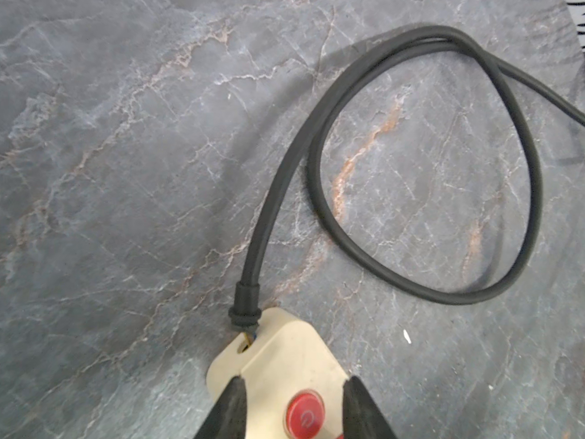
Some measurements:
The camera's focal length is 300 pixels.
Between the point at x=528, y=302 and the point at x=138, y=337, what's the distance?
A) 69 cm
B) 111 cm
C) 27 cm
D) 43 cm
C
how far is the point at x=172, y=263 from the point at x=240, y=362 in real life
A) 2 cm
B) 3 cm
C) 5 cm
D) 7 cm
C
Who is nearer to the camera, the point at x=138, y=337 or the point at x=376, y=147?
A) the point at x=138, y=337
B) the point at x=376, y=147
A
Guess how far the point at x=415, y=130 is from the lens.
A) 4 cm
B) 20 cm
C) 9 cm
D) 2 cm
B
